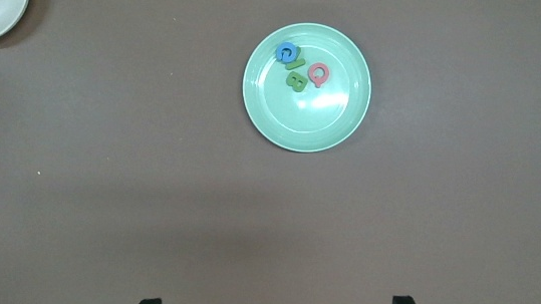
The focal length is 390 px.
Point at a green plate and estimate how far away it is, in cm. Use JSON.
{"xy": [313, 119], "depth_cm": 62.2}
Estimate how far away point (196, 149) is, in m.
0.63
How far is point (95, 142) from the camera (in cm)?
62.9
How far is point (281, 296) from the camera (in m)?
0.65
